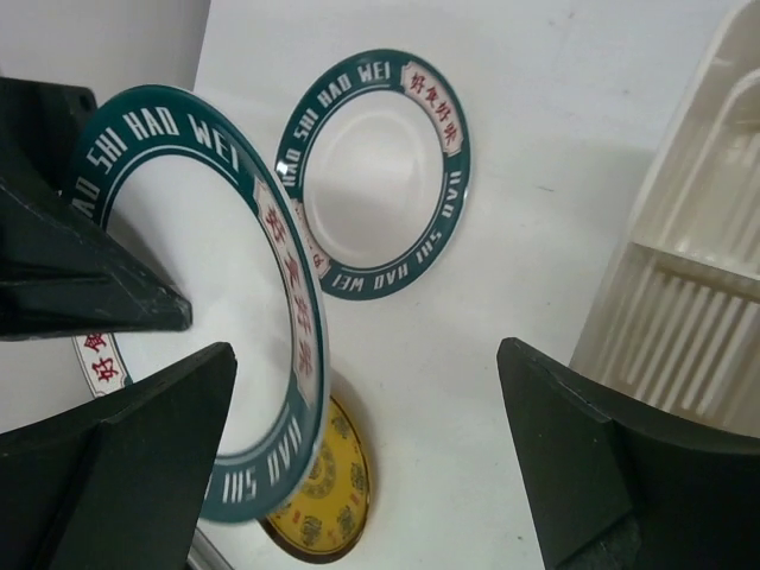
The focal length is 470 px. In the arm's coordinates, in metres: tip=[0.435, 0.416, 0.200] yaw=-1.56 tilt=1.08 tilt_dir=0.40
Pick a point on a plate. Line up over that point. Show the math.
Plate: pixel (373, 160)
Going straight down, the gripper lands at: (534, 337)
Offset right in the image ~ -0.113 m
Offset up in the image ~ 0.131 m
Image right, in the arm's axes = (cos(yaw), sin(yaw)) = (cos(-1.56), sin(-1.56)) = (0.011, -1.000)
Image up, in the arm's axes = (-sin(yaw), cos(yaw)) = (1.000, 0.011)
Move = offset right * image right + offset up * image up = -0.113 * (0.011, -1.000) + 0.131 * (1.000, 0.011) = (0.130, 0.114) m
Target = tip + move = (0.435, 0.416) + (0.130, 0.114) = (0.565, 0.530) m
Length of the move = sqrt(0.130**2 + 0.114**2) = 0.173 m
Lined up already (within 0.02 m)? 0.173 >= 0.02, so no
